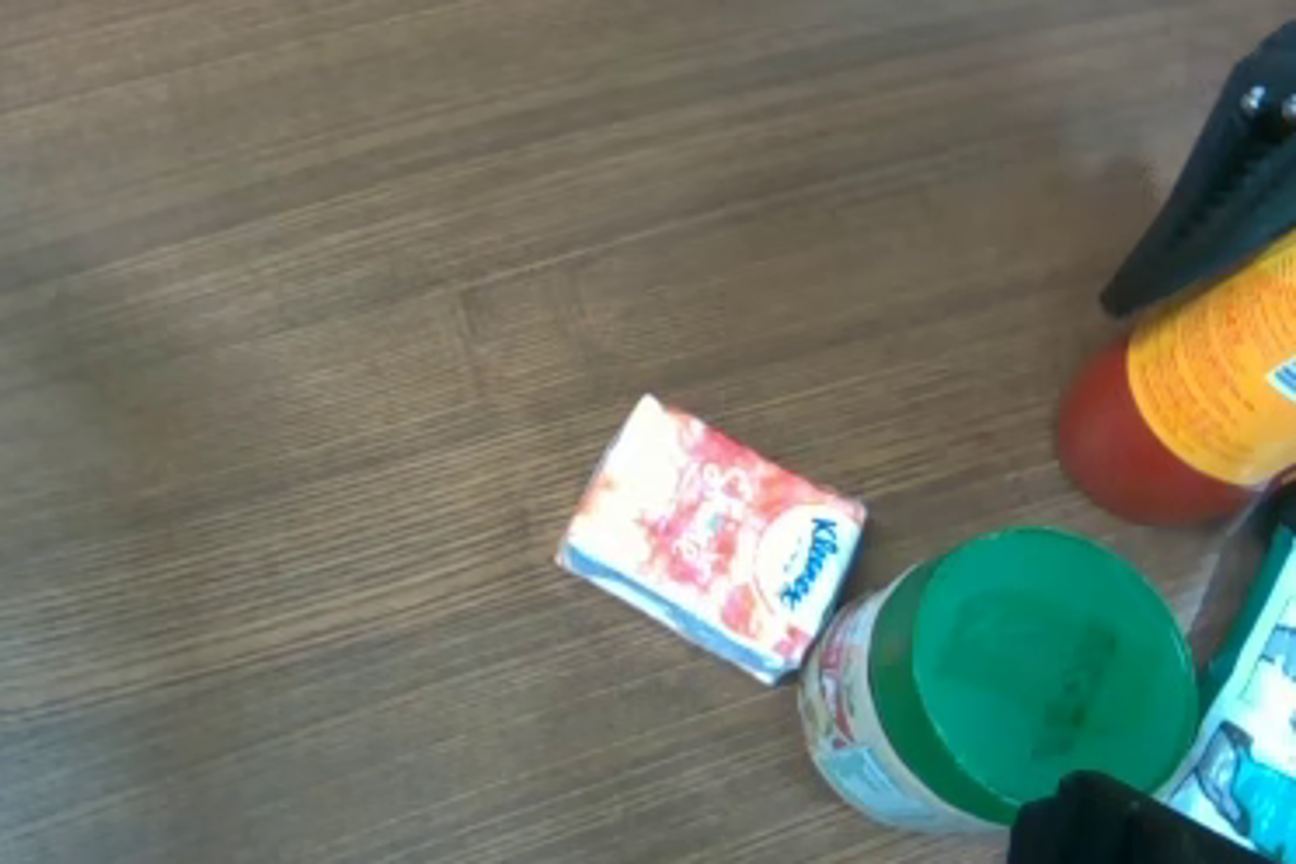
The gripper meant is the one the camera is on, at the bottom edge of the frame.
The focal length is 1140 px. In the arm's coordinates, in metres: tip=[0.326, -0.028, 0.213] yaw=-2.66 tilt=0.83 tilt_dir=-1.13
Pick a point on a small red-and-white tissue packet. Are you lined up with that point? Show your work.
Small red-and-white tissue packet: at (705, 534)
Going straight down, the gripper lands at: (461, 861)
Offset right in the image ≈ 0.066 m
Offset up in the image ≈ 0.085 m
Image right, in the arm's axes = (cos(yaw), sin(yaw)) = (cos(-2.66), sin(-2.66)) = (-0.886, -0.463)
Image up, in the arm's axes = (-sin(yaw), cos(yaw)) = (0.463, -0.886)
Move = offset right × image right + offset up × image up = 0.066 × (-0.886, -0.463) + 0.085 × (0.463, -0.886) = (-0.019, -0.106) m
New position = tip + move = (0.326, -0.028) + (-0.019, -0.106) = (0.307, -0.134) m
Distance to move = √((-0.019)² + (-0.106)²) = 0.108 m
Lined up (within 0.02 m)? 0.108 ≥ 0.02, so no
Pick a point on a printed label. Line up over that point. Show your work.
Printed label: at (1273, 360)
Going straight down, the gripper lands at: (461, 861)
Offset right in the image ≈ 0.197 m
Offset up in the image ≈ 0.116 m
Image right, in the arm's axes = (cos(yaw), sin(yaw)) = (cos(-2.66), sin(-2.66)) = (-0.886, -0.463)
Image up, in the arm's axes = (-sin(yaw), cos(yaw)) = (0.463, -0.886)
Move = offset right × image right + offset up × image up = 0.197 × (-0.886, -0.463) + 0.116 × (0.463, -0.886) = (-0.121, -0.194) m
New position = tip + move = (0.326, -0.028) + (-0.121, -0.194) = (0.205, -0.222) m
Distance to move = √((-0.121)² + (-0.194)²) = 0.229 m
Lined up already (within 0.02 m)? 0.229 ≥ 0.02, so no
